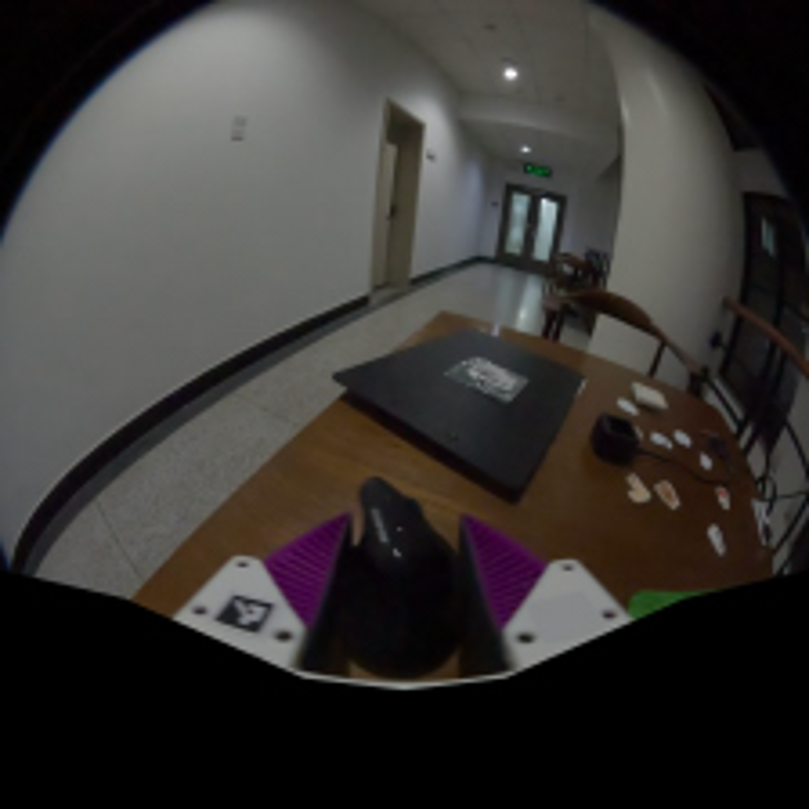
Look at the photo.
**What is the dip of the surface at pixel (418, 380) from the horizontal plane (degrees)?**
around 2°

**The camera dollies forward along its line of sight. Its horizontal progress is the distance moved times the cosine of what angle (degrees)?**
around 34°

